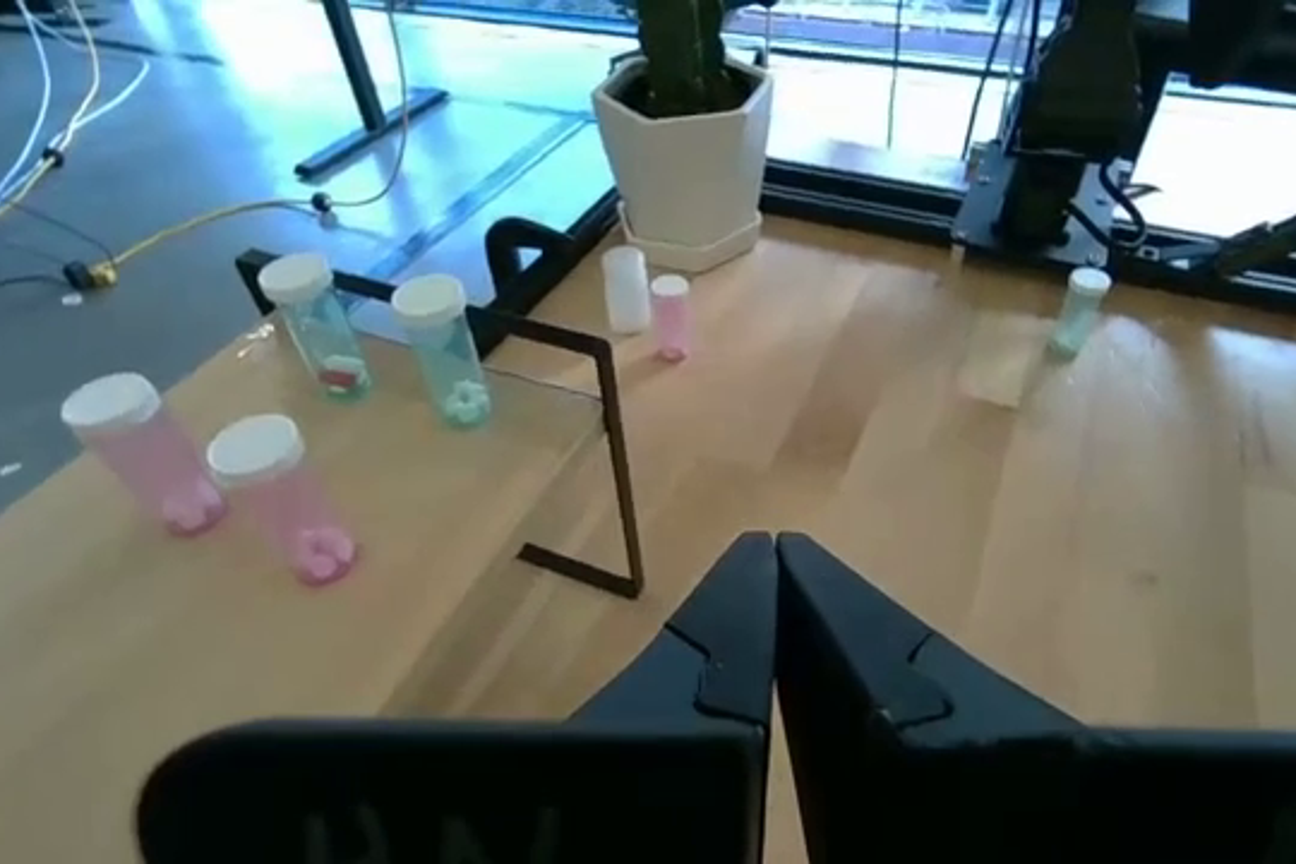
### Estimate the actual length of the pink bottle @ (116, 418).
approximately 6.4 centimetres

